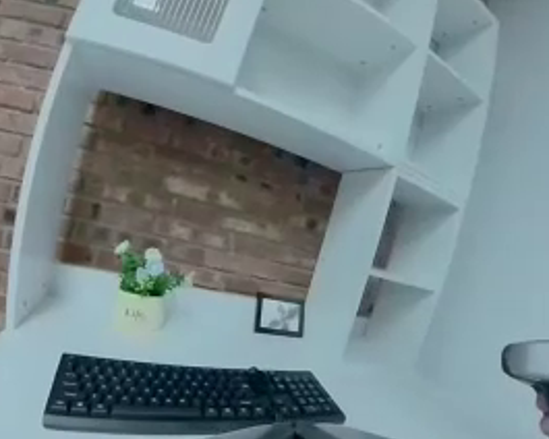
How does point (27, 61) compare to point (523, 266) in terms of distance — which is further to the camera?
point (523, 266)

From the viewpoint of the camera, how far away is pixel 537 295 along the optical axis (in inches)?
31.04

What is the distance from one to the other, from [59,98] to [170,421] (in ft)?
1.78

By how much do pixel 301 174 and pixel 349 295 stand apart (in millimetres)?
408

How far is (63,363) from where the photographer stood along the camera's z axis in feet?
1.19

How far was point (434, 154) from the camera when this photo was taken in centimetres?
94.9

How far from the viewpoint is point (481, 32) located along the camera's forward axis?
868 mm

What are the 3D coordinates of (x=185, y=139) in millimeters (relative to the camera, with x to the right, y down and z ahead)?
(-240, -219, 837)

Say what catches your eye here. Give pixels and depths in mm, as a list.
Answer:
- keyboard (191, 392): 393 mm

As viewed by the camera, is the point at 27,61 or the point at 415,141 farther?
the point at 415,141

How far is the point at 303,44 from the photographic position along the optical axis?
2.802ft

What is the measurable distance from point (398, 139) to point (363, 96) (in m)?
0.24

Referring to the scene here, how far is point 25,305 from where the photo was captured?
506mm

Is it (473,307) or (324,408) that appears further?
(473,307)

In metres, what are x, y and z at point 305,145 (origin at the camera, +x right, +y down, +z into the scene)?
(0.077, -0.186, 0.785)

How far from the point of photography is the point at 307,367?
0.67m

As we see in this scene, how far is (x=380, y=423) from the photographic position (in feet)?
1.58

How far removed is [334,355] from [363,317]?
357 mm
